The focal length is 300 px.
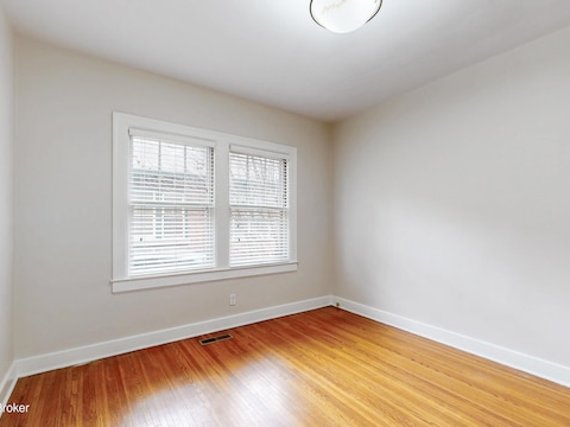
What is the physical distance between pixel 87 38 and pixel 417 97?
3186 millimetres

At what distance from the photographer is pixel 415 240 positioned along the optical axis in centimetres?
327

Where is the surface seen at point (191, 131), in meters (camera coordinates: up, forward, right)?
(0.88, 3.23, -0.99)

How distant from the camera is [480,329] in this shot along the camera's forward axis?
2.69m

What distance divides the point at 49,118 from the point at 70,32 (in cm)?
71

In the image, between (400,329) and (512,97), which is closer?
(512,97)

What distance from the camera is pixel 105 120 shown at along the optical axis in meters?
2.81

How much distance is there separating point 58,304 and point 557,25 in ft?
15.0

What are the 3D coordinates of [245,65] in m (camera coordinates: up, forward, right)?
(1.41, 2.87, -0.37)

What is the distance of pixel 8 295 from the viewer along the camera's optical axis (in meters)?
2.33

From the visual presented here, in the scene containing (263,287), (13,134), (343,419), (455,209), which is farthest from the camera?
(263,287)

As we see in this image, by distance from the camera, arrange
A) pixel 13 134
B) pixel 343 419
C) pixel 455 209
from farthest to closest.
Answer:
1. pixel 455 209
2. pixel 13 134
3. pixel 343 419

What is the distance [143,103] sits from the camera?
299 cm

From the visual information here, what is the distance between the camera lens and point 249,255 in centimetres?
372

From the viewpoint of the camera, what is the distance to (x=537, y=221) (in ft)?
7.73

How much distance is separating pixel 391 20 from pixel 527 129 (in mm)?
1460

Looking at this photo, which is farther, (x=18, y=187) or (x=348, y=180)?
(x=348, y=180)

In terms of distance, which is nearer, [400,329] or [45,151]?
[45,151]

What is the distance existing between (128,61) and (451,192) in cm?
336

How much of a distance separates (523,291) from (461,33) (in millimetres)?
2175

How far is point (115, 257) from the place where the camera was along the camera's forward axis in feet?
9.28

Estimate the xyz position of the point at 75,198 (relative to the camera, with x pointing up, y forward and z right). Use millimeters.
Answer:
(130, 2676, -1815)

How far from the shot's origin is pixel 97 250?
276cm
